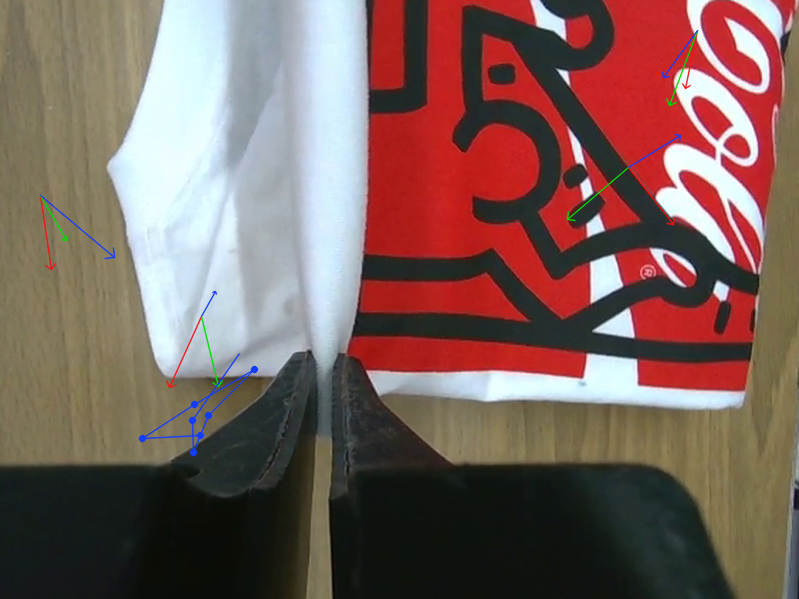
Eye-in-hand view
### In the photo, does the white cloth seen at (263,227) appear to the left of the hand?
Yes.

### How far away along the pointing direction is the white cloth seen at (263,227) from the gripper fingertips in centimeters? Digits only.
6.3

